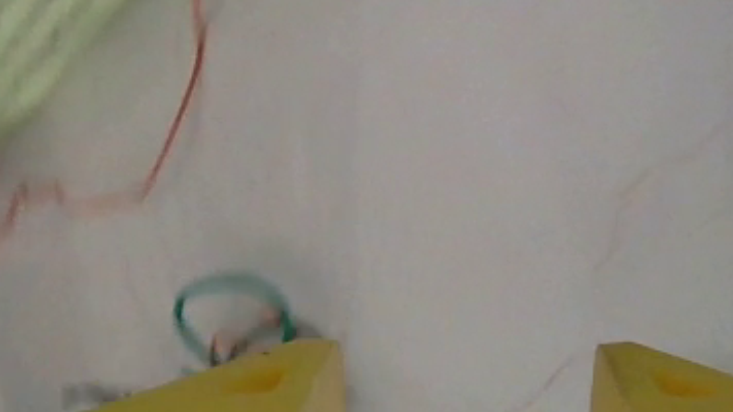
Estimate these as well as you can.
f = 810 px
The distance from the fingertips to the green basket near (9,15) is 21.4 cm.
